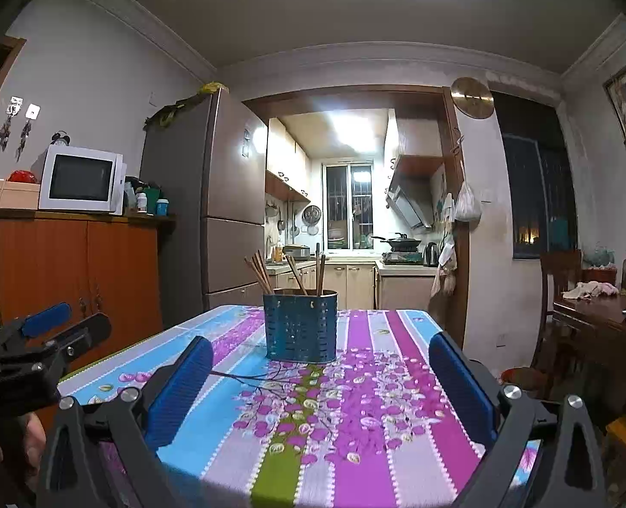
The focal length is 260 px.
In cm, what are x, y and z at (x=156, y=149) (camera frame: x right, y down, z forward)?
(-91.9, -62.4, 126.7)

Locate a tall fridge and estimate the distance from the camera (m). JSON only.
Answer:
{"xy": [216, 205], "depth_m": 1.178}

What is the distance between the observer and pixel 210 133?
44.35 inches

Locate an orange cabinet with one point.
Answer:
(74, 273)

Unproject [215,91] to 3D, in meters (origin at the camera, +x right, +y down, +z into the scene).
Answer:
(-0.515, -0.862, 1.127)

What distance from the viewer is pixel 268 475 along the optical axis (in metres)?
0.200

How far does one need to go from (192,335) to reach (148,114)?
4.980 feet

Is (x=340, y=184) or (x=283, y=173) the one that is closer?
(x=283, y=173)

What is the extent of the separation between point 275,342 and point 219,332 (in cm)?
25.2

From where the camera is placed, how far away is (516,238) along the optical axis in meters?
1.443

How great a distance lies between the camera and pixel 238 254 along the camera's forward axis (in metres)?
1.356

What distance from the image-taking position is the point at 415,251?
7.962ft

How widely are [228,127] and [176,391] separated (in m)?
1.401

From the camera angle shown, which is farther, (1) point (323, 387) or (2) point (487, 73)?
(2) point (487, 73)

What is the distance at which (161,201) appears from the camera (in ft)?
3.555

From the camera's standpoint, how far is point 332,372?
453mm

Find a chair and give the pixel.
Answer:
[560,290]

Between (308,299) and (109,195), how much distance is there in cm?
89.0

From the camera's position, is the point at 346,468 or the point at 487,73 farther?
the point at 487,73

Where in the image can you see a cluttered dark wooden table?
(612, 320)

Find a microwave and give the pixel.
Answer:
[81, 179]

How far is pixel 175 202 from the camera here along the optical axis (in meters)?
1.196
